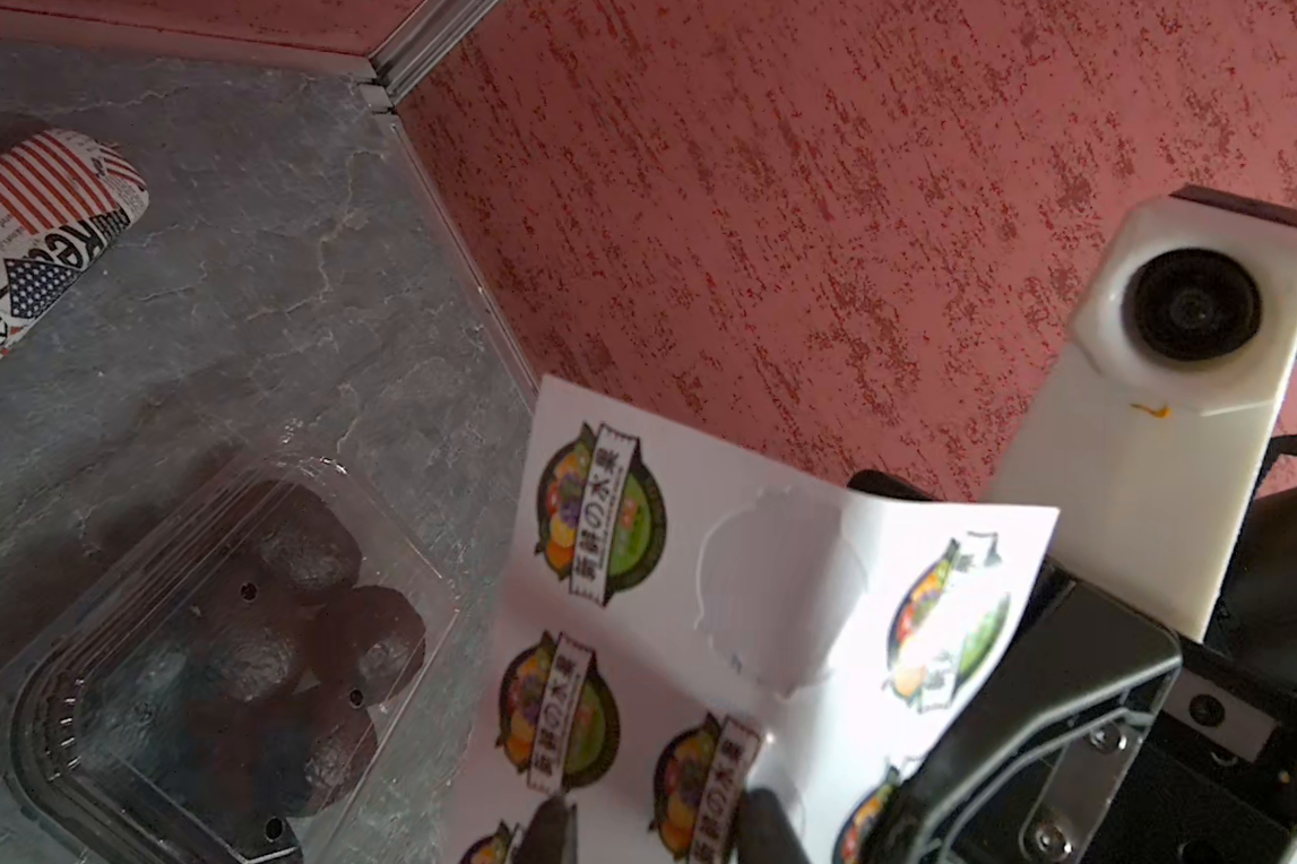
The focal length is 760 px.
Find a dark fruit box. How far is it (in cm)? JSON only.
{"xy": [180, 731], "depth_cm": 30.9}
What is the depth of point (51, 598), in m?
0.362
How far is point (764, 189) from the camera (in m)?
0.679
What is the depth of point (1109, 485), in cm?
15.6
